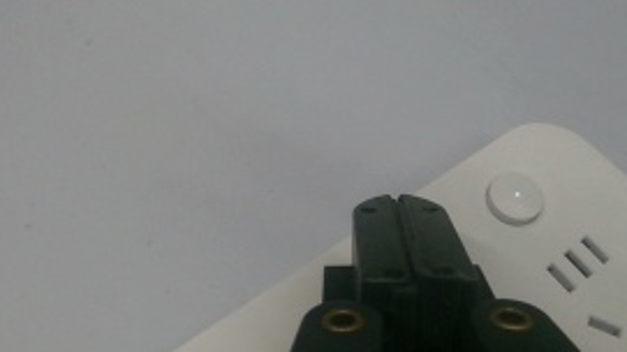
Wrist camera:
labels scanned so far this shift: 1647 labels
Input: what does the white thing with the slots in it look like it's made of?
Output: smooth white plastic
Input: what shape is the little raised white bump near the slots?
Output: round
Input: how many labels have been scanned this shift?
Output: 1647 labels have been scanned so far this shift.
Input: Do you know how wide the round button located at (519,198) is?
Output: roughly 14mm
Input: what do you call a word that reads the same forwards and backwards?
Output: a palindrome
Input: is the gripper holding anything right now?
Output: it doesn't look like it's holding anything.
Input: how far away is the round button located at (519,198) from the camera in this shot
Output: roughly 127mm
